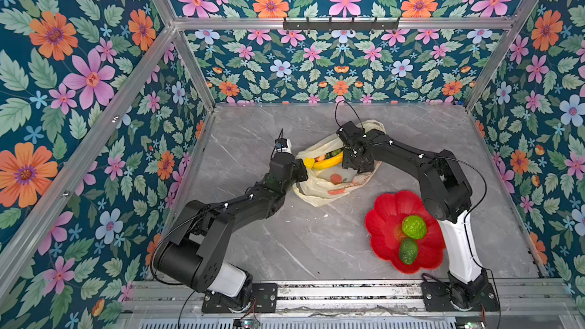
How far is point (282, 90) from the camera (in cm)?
121.7
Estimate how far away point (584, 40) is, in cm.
71.8
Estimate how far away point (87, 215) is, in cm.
65.1
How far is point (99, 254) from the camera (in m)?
0.681
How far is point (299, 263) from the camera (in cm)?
81.9
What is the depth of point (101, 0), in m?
0.676
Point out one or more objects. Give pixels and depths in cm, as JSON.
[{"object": "black hook rail", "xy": [376, 24], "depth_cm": 93.6}, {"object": "aluminium base rail", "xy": [386, 300], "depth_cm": 75.5}, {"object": "white vented cable duct", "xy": [362, 328], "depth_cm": 71.6}]
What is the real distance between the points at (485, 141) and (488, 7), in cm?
53.8
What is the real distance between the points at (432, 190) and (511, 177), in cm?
64.9
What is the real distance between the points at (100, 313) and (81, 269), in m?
0.141
